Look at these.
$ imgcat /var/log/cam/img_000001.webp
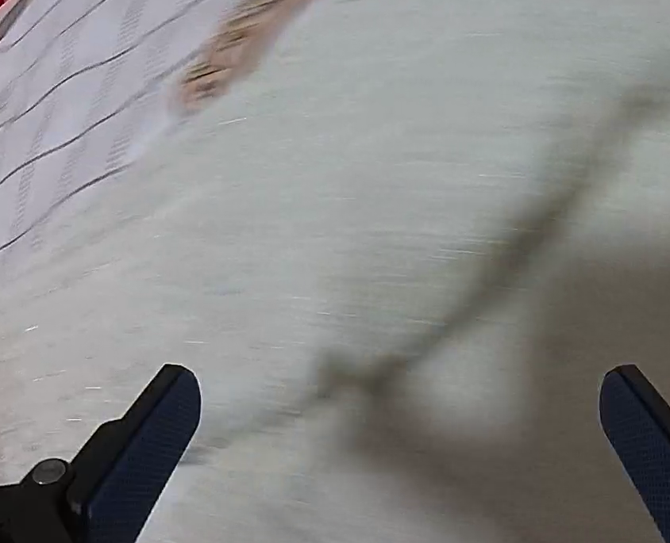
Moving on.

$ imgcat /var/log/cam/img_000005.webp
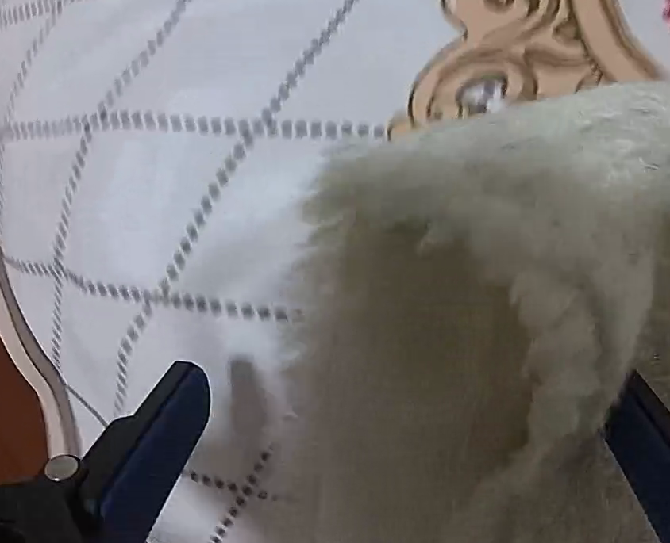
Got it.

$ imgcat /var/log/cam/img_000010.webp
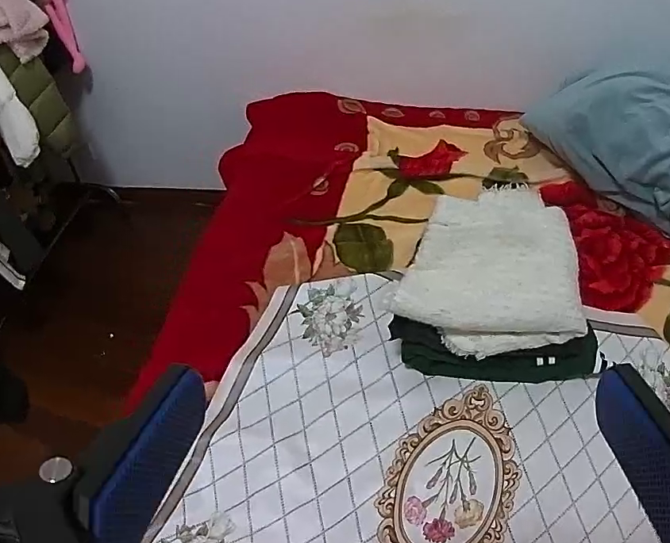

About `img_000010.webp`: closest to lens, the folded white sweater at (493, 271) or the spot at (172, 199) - The folded white sweater at (493, 271).
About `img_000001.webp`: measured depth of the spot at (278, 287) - 219 millimetres.
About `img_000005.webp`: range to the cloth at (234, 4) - 107 millimetres.
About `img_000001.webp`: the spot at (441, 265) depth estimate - 196 millimetres.
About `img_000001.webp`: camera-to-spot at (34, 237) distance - 288 millimetres.
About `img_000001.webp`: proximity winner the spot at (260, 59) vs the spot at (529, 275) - The spot at (529, 275).
